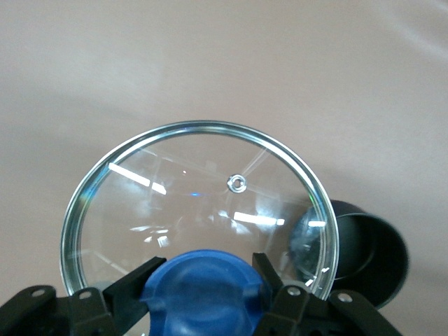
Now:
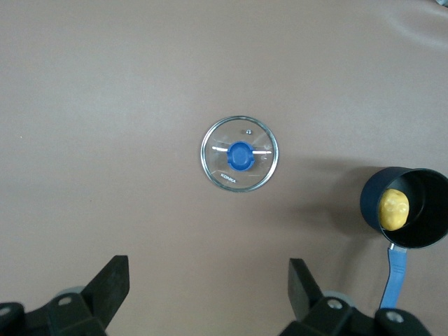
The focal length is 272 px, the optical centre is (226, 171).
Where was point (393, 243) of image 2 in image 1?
hidden
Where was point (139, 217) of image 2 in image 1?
[4, 197]
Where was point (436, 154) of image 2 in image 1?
[400, 196]
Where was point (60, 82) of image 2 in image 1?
out of view
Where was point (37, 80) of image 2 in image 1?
out of view
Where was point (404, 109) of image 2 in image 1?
[371, 129]
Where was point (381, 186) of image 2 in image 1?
hidden
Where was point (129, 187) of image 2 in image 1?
out of view
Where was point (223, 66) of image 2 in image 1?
[140, 20]
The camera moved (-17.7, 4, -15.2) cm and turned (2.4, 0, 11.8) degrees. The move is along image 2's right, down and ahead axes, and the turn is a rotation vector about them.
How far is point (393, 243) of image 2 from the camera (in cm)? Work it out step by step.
In image 1: hidden, so can't triangulate
Estimated depth: about 57.1 cm
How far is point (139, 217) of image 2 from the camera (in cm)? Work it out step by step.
In image 1: (4, 197)
Lens distortion: small
With the camera's turn undone = (4, 197) rotated by (-2.4, 0, -11.8) degrees = (13, 254)
Parallax in x = 13 - 139 = -126 px
Pixels from centre = 13 - 226 = -213 px
Depth = (focal length * move right - pixels from centre * move ahead) / parallax = (272 * (-17.7) - (-213) * (-15.2)) / (-126) = (-4814.4 - 3237.6) / (-126) = -8052 / (-126) = 63.9 cm
